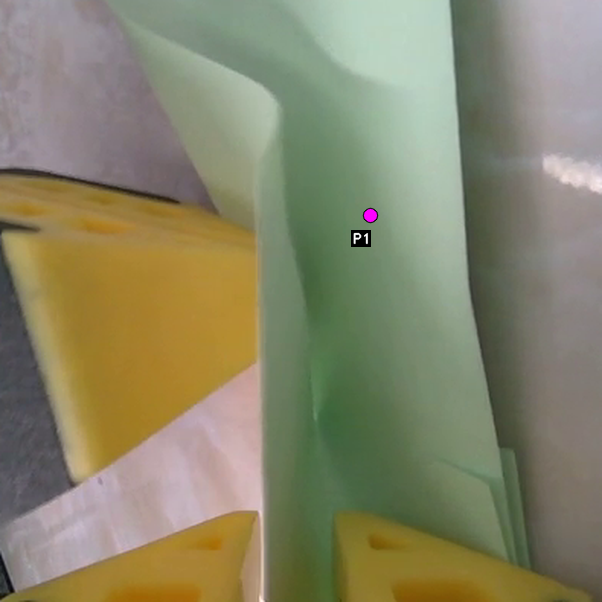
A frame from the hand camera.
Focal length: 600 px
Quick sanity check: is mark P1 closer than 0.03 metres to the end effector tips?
no
